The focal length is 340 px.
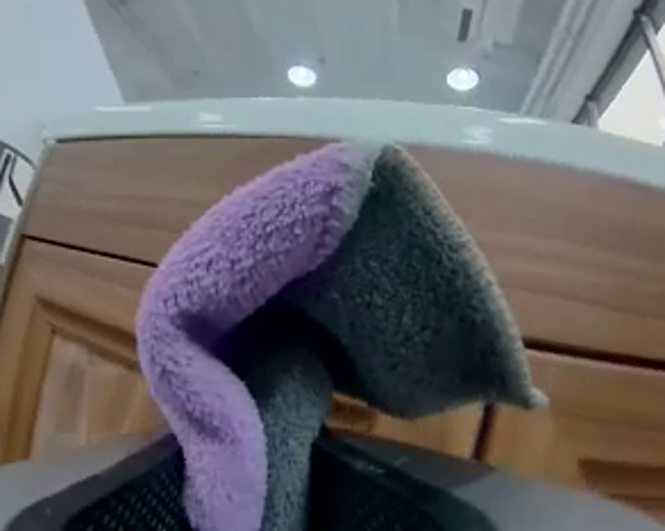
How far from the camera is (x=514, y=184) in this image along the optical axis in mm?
132

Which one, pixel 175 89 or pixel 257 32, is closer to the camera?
pixel 257 32

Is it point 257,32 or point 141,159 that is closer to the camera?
point 141,159

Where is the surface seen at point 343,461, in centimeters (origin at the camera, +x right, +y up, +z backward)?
(0.4, -4.8, -7.9)

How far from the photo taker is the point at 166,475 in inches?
2.65

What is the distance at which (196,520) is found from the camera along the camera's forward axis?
69 mm

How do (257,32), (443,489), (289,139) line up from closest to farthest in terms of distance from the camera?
(443,489), (289,139), (257,32)

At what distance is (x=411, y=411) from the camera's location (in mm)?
96

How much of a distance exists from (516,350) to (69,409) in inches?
8.18

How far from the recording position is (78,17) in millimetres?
2659

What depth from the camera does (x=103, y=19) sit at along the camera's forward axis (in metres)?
3.87

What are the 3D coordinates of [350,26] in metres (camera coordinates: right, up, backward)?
(0.396, 3.515, -4.495)

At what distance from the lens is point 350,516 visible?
75 mm

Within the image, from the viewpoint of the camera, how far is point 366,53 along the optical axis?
4943 mm

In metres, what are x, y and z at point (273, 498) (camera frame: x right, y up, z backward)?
(-0.013, -0.060, -0.078)

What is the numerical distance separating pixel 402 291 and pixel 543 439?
0.278 ft

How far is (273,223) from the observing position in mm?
60

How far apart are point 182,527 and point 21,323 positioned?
0.586 feet

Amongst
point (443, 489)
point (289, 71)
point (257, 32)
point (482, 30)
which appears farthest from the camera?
point (289, 71)

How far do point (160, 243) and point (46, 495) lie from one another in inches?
4.95

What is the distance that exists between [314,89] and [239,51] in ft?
4.93

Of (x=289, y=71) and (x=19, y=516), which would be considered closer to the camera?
(x=19, y=516)
